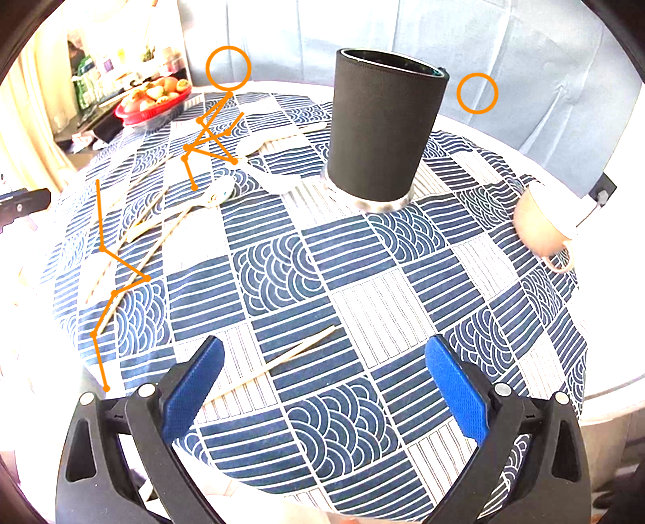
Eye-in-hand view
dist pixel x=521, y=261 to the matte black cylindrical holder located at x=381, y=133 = 24.4 cm
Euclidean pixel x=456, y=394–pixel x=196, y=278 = 22.6 cm
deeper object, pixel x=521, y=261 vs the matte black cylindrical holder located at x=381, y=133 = pixel x=521, y=261
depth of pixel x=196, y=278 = 21.8 cm
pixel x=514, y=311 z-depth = 21.2 cm
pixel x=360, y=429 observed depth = 16.0 cm
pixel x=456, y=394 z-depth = 7.6 cm
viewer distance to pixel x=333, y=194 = 27.7 cm
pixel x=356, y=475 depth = 13.9 cm
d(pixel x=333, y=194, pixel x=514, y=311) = 24.9 cm
